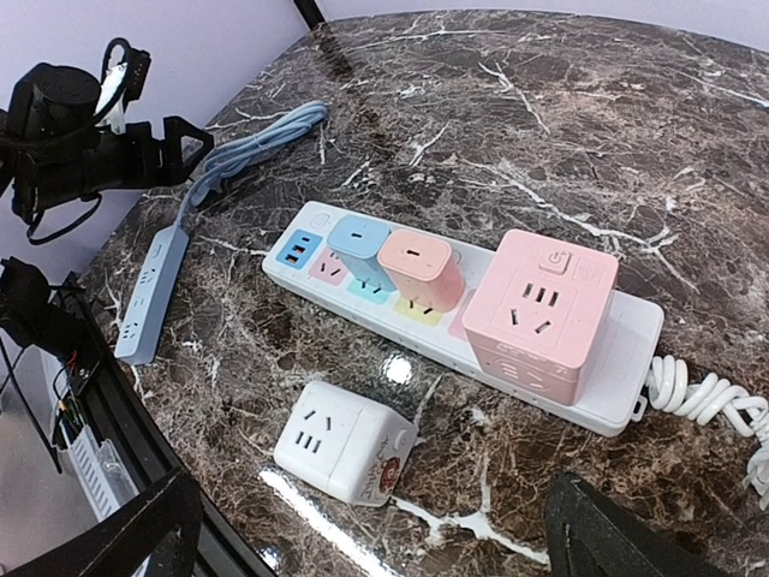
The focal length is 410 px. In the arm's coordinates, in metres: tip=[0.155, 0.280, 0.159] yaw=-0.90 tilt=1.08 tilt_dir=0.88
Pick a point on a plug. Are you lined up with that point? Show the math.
Plug: at (345, 444)
Going straight down, the gripper lands at: (471, 515)
Error right in the picture ~ -0.054 m
Error up in the picture ~ 0.039 m
Picture right, in the arm's axes = (cos(yaw), sin(yaw)) = (cos(-0.90), sin(-0.90)) = (0.622, -0.783)
Picture up, in the arm's axes = (-sin(yaw), cos(yaw)) = (0.783, 0.622)
Move = error right * picture right + error up * picture up = -0.054 * (0.622, -0.783) + 0.039 * (0.783, 0.622) = (-0.003, 0.067) m
Goal = tip + move = (0.155, 0.280) + (-0.003, 0.067) = (0.152, 0.347) m
Length of the move = sqrt((-0.003)**2 + 0.067**2) = 0.067 m
Lined up (within 0.02 m)? 0.067 >= 0.02, so no
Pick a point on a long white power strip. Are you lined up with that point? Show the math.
Long white power strip: at (300, 263)
Going straight down, the gripper lands at: (471, 515)
Error right in the picture ~ -0.110 m
Error up in the picture ~ 0.189 m
Picture right, in the arm's axes = (cos(yaw), sin(yaw)) = (cos(-0.90), sin(-0.90)) = (0.622, -0.783)
Picture up, in the arm's axes = (-sin(yaw), cos(yaw)) = (0.783, 0.622)
Move = error right * picture right + error up * picture up = -0.110 * (0.622, -0.783) + 0.189 * (0.783, 0.622) = (0.080, 0.204) m
Goal = tip + move = (0.155, 0.280) + (0.080, 0.204) = (0.235, 0.484) m
Length of the move = sqrt(0.080**2 + 0.204**2) = 0.219 m
Lined up (within 0.02 m)? 0.219 >= 0.02, so no
